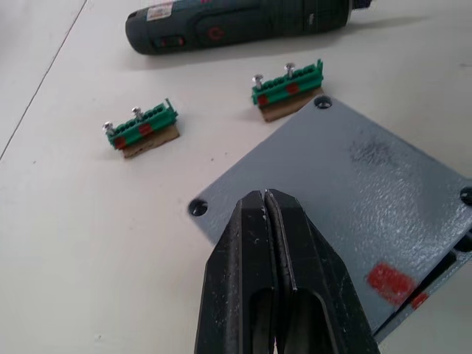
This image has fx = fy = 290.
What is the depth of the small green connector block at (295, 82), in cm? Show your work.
Physical size ≈ 4.7 cm
Edge pixels: (253, 100), (321, 72)
Size in the image = √((321 - 253)² + (100 - 72)²) = 74 px
Depth = focal length · physical size / size in the image = 290 · 4.7 / 74 = 18.4 cm
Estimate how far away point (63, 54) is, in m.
0.279
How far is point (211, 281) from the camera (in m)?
0.062
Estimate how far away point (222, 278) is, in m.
0.062
